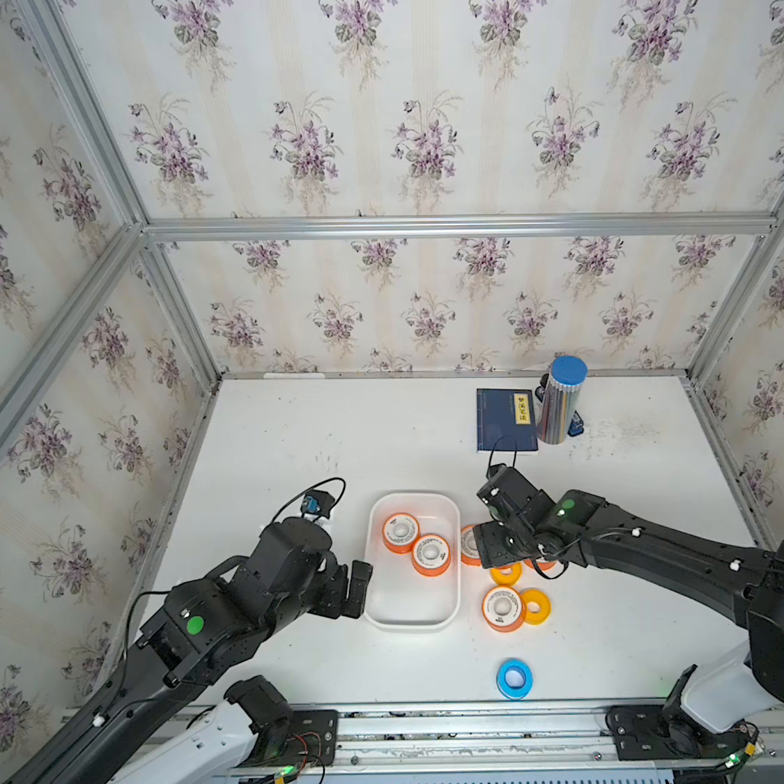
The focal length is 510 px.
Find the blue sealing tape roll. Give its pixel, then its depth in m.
(514, 679), 0.803 m
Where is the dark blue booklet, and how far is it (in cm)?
(505, 417), 114.0 cm
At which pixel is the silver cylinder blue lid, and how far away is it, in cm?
(557, 395), 98.7 cm
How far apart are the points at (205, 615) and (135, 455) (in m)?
0.649
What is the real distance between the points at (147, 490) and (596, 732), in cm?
91.4
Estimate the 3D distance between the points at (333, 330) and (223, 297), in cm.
24.3
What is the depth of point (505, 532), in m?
0.751
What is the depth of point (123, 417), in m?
0.941
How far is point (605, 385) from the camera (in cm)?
123.8
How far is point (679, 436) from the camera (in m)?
1.134
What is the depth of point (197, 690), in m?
0.456
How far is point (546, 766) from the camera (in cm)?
73.5
